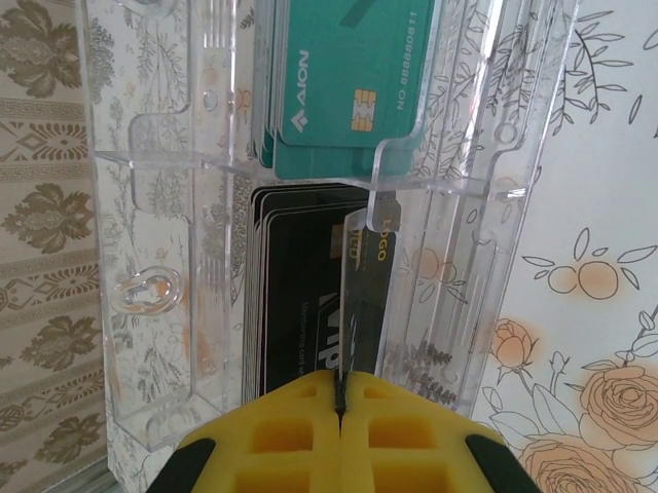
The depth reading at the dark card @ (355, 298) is 10.2 centimetres.
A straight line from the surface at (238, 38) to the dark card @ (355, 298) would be 17.0 centimetres long.
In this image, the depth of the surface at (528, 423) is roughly 15.2 centimetres.
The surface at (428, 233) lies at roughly 16.2 centimetres from the camera.
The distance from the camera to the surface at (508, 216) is 14.2 centimetres.
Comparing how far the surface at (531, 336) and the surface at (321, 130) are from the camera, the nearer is the surface at (321, 130).
